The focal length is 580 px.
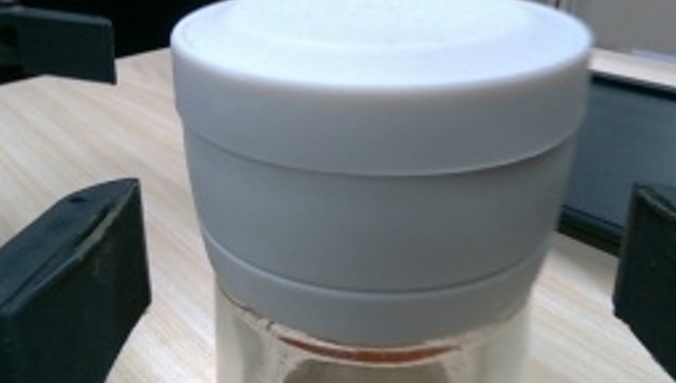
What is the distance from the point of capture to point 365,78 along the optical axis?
0.06 meters

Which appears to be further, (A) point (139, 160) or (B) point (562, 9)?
(B) point (562, 9)

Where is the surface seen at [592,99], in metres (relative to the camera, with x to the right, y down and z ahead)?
(0.183, -0.066, 0.417)

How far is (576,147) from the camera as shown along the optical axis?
0.35 meters

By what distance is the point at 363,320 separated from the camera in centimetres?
7.1

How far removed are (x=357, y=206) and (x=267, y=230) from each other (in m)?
0.01

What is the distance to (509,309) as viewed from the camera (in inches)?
3.08

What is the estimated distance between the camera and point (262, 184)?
64 millimetres

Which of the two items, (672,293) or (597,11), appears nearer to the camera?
(672,293)

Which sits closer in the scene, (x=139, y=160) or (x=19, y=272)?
(x=19, y=272)

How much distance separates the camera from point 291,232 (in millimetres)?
66

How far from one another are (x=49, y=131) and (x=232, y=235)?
37.1cm

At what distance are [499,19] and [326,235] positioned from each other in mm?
36

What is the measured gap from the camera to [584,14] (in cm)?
162.7

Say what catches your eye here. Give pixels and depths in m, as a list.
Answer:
- shaker jar (379,179): 0.060 m

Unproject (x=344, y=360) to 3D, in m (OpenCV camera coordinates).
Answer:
(0.001, 0.022, 0.076)

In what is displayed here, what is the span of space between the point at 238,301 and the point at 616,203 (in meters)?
0.27

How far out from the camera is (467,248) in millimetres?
66
